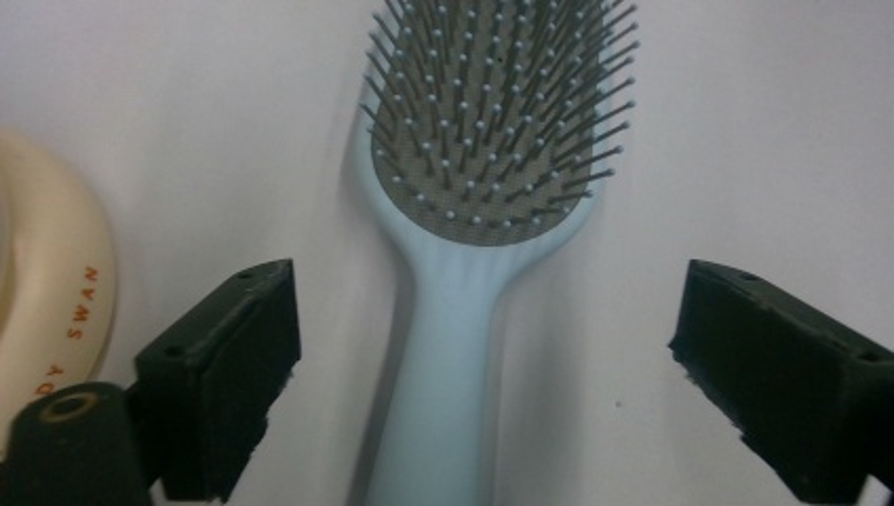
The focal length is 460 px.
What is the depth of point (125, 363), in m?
0.13
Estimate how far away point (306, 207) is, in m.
0.14
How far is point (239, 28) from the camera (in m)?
0.16
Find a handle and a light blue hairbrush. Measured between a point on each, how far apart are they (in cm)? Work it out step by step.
Handle: pixel (426, 473), depth ~ 10.3 cm
Light blue hairbrush: pixel (486, 148), depth ~ 11.9 cm
Difference across the image ~ 7.8 cm
Depth difference = 11.9 - 10.3 = 1.6 cm
Distance = sqrt(difference across the image**2 + depth difference**2) = sqrt(7.8**2 + 1.6**2) = 8.0 cm
